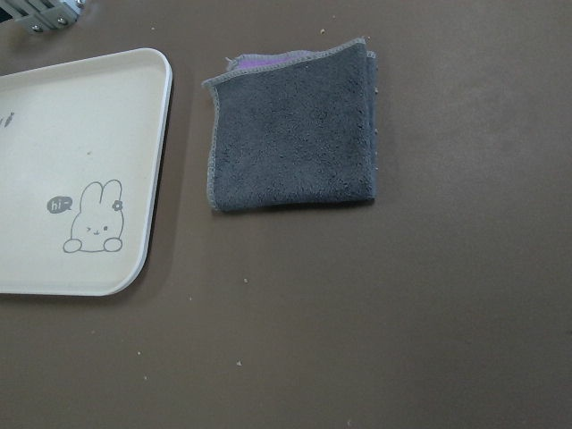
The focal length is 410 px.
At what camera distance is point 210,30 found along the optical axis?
37.1 cm

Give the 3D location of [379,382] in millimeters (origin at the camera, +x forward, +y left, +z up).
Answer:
(248, -55, -102)

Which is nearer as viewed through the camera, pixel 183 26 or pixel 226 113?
pixel 226 113

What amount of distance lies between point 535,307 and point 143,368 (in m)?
0.260

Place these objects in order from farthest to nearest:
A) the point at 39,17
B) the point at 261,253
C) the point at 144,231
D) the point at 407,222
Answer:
the point at 39,17
the point at 144,231
the point at 261,253
the point at 407,222

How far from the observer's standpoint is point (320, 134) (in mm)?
295

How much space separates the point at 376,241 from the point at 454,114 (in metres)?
0.101

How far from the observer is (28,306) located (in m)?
0.347

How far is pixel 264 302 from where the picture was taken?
284 millimetres

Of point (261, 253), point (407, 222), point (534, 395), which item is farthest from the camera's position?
point (261, 253)

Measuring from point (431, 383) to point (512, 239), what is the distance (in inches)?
3.87

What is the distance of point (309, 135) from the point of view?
29.8 centimetres

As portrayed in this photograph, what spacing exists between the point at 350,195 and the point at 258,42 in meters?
0.166

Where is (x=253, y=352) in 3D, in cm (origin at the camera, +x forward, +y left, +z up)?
(27.7, 2.3, -9.3)

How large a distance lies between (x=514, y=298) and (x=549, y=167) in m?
0.084

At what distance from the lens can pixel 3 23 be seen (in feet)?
1.562

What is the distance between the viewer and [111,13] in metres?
0.420

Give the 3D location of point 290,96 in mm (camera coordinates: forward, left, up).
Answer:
(313, -2, 89)

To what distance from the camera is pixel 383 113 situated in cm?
29.6

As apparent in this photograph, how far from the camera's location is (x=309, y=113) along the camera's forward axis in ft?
0.994

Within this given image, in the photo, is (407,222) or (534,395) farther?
(407,222)

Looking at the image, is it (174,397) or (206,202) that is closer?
(174,397)

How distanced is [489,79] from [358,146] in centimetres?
9.9
